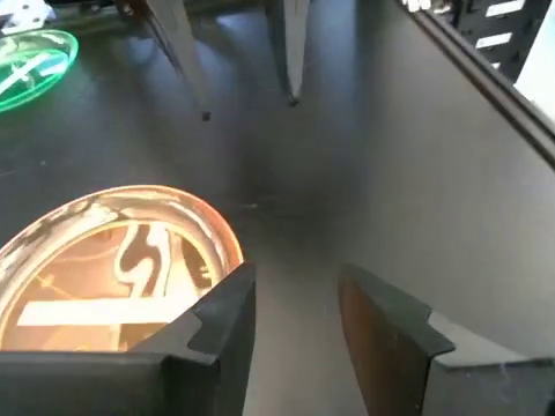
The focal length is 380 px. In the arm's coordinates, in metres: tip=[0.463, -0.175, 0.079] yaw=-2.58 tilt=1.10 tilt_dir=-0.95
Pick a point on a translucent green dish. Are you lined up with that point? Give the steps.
Translucent green dish: at (1, 74)
Where the gripper would land if lowered vertically: (306, 374)
Offset right in the picture ~ -0.293 m
Offset up in the picture ~ 0.308 m
Picture right, in the arm's axes = (cos(yaw), sin(yaw)) = (cos(-2.58), sin(-2.58)) = (-0.846, -0.533)
Picture up, in the arm's axes = (-sin(yaw), cos(yaw)) = (0.533, -0.846)
Move = offset right * picture right + offset up * picture up = -0.293 * (-0.846, -0.533) + 0.308 * (0.533, -0.846) = (0.412, -0.104) m
New position = tip + move = (0.463, -0.175) + (0.412, -0.104) = (0.875, -0.279) m
Length of the move = sqrt(0.412**2 + (-0.104)**2) = 0.425 m
Lined up (within 0.02 m)? 0.425 >= 0.02, so no
